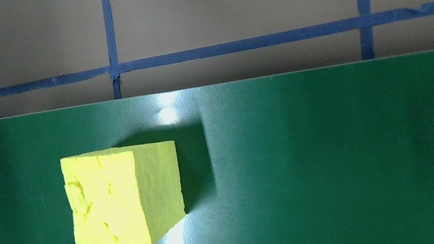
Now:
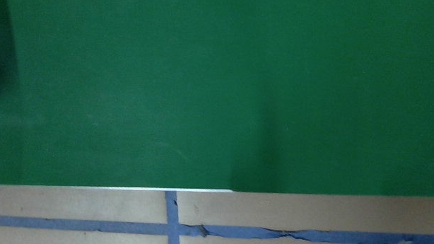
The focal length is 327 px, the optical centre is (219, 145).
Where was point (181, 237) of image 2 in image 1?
out of view
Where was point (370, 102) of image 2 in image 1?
out of view
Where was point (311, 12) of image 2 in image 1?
out of view
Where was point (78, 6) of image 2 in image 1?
[341, 116]
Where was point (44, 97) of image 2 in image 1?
[307, 198]
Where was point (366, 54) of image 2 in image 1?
out of view
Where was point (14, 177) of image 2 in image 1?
out of view
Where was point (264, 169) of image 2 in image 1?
out of view
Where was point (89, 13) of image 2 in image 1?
[352, 121]
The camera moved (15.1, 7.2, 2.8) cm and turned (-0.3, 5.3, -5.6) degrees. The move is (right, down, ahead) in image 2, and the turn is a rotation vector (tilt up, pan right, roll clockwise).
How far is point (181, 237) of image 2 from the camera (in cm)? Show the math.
Match in image 1: out of view, so can't triangulate
Depth ≈ 27.8 cm
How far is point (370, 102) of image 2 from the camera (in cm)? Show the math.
Match in image 1: out of view, so can't triangulate
Depth ≈ 17.4 cm
